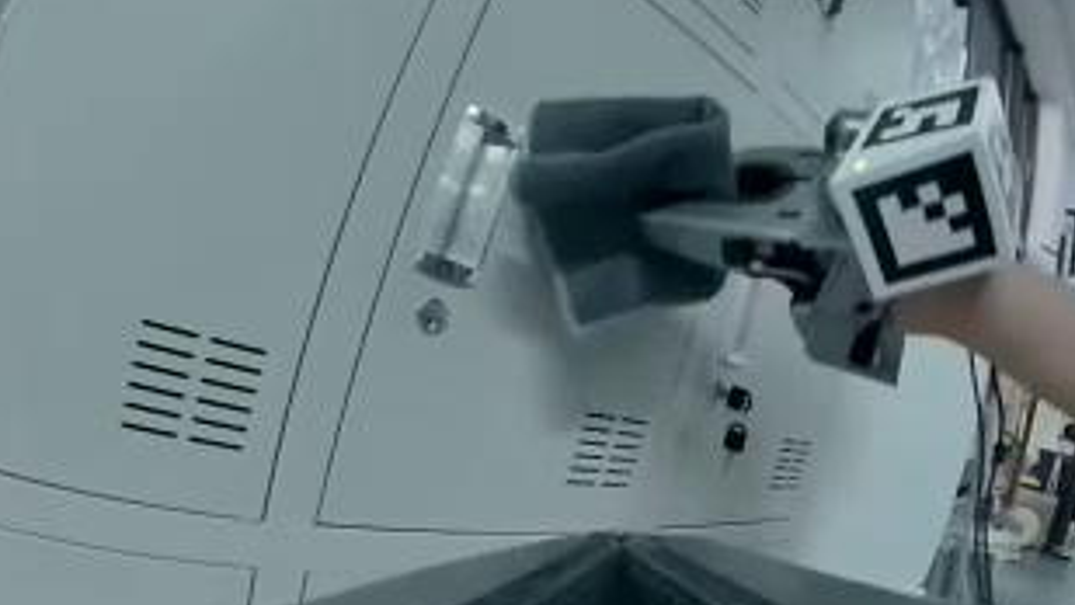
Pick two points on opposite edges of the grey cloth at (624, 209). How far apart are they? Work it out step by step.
Real size ~ 12.6 cm
Opposite edges: (624, 99), (624, 314)
Size in the image = 314 - 99 = 215 px
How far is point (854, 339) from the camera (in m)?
0.28
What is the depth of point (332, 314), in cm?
27.6
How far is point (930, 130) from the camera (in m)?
0.20
